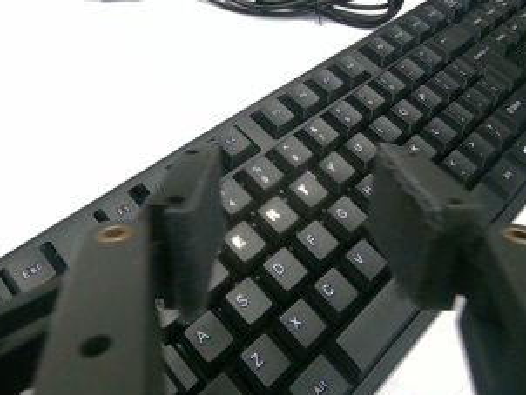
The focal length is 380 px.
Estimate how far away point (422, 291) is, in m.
0.086
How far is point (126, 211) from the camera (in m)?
0.151
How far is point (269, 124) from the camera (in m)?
0.185
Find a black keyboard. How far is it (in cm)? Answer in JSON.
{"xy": [478, 84], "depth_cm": 21.4}
